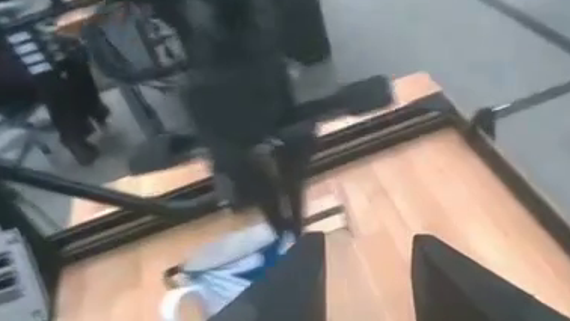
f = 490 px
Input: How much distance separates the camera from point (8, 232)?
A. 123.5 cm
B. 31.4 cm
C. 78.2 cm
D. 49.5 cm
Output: C.
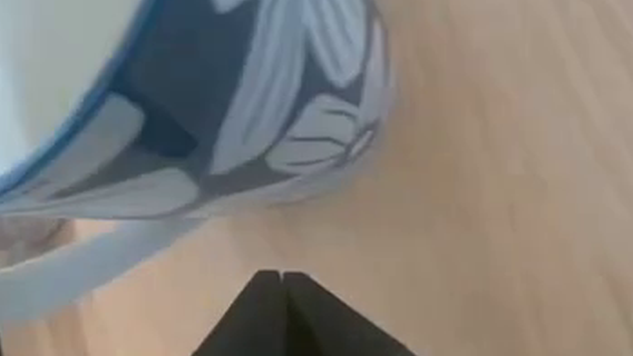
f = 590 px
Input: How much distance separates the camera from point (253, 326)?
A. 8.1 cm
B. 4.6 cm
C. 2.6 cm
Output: A.
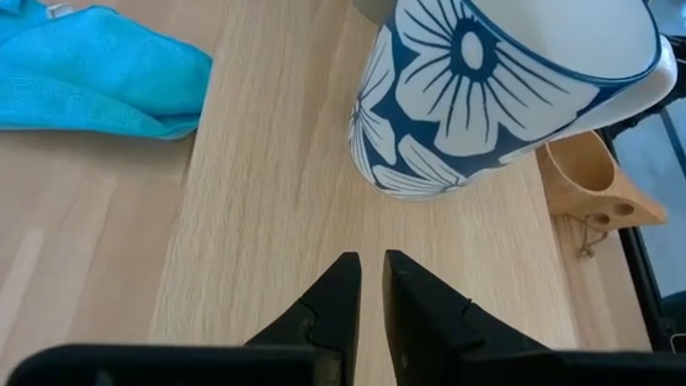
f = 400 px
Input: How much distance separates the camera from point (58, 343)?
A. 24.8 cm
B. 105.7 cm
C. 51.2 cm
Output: A.
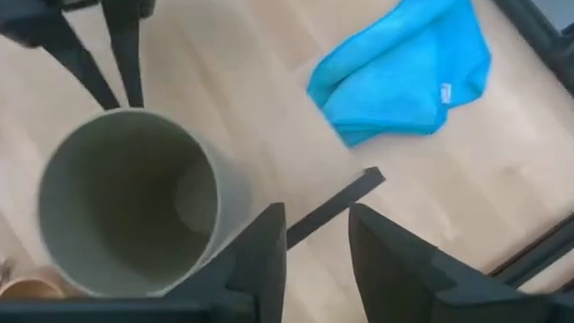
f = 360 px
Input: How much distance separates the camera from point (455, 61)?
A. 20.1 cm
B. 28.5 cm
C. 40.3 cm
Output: C.
